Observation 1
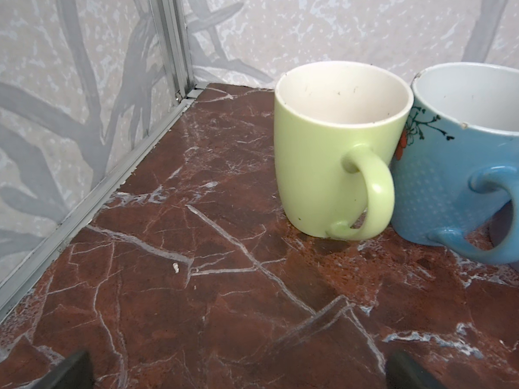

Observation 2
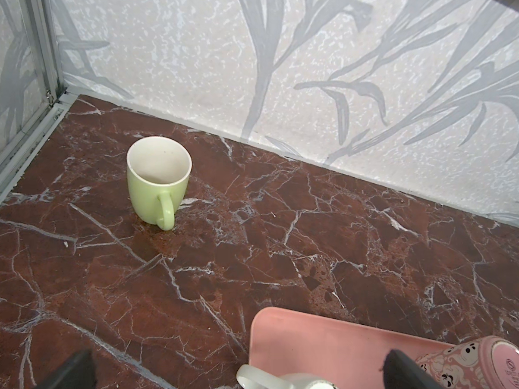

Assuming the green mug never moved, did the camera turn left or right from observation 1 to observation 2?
right
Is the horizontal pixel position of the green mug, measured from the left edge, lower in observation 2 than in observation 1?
yes
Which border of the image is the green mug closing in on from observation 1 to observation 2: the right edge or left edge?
left edge
